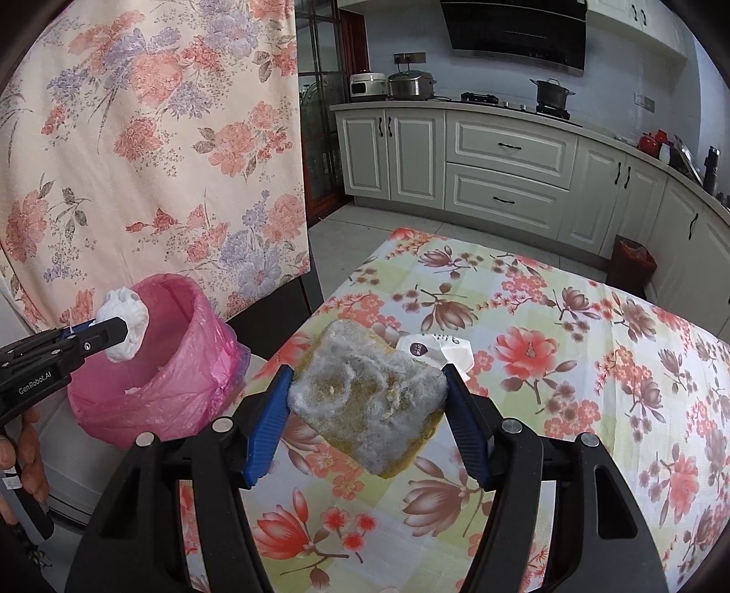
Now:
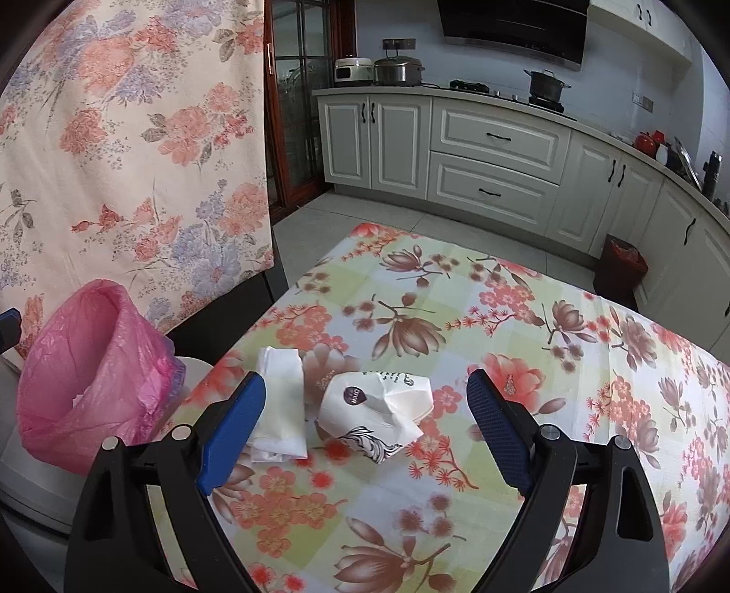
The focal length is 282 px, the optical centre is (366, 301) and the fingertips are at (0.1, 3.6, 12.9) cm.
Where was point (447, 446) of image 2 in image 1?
[486, 396]
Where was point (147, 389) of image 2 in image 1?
[218, 367]
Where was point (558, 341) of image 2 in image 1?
[568, 318]
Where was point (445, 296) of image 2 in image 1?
[474, 284]
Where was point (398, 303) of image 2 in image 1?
[436, 290]
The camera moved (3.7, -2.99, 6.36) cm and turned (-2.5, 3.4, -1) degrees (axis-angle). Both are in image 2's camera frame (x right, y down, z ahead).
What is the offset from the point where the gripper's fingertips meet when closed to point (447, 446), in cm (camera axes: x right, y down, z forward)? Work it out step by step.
Same point in image 1: (486, 396)
Lens distortion: too large to triangulate
Depth by eye ~ 19.1 cm
Right of the camera ~ 6.2 cm
Down from the camera ~ 11.3 cm
Offset = (right, down, depth) - fingertips = (6.2, 11.3, 19.1) - (0.1, 3.6, 12.9) = (6.1, 7.7, 6.2) cm
Would closing now pinch that exact spot? no
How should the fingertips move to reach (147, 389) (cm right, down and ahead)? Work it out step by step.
Same point in image 1: (218, 367)
Lens distortion: too large to triangulate
Depth by eye ~ 21.1 cm
Right of the camera ~ -22.4 cm
Down from the camera ~ 9.0 cm
Offset = (right, down, depth) - fingertips = (-22.4, 9.0, 21.1) - (0.1, 3.6, 12.9) = (-22.5, 5.4, 8.2) cm
Would closing now pinch that exact spot? no
